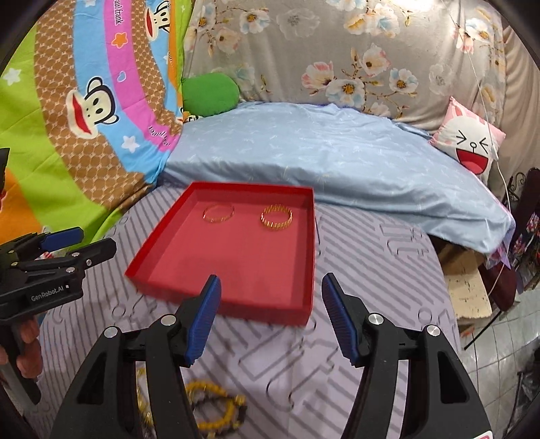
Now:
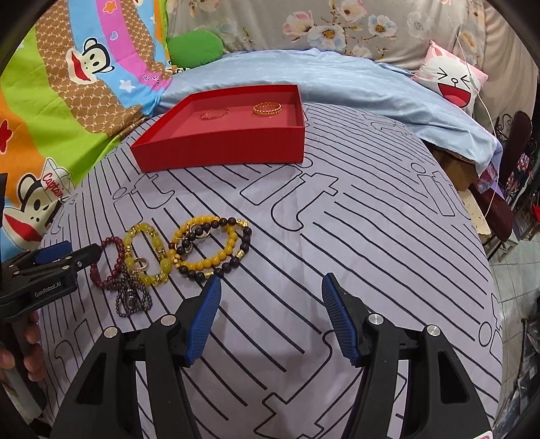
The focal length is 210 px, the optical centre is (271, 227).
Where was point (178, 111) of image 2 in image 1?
[178, 208]
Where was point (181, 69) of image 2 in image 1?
[193, 117]
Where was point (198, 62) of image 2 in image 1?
[212, 110]
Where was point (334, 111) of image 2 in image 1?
[349, 222]
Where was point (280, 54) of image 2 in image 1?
[297, 109]
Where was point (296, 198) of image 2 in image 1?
[292, 374]
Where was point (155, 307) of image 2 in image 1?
out of view
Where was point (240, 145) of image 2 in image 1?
[241, 311]
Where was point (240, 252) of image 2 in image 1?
[238, 424]
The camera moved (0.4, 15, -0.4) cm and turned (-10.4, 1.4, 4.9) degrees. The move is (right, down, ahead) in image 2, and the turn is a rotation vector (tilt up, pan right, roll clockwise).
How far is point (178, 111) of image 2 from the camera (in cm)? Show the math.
Same point in image 1: (178, 208)
Lens distortion: too large to triangulate
Depth by eye ~ 34.3 cm
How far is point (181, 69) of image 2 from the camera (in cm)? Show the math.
Same point in image 1: (193, 117)
Lens distortion: too large to triangulate
Depth by eye ~ 78.1 cm
